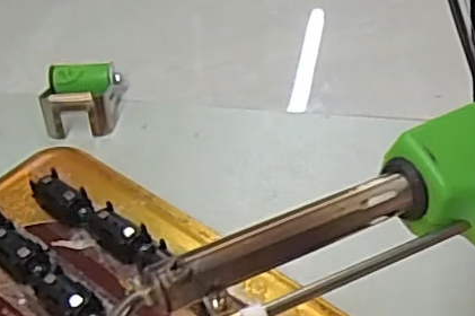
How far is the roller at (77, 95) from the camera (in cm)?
38.8
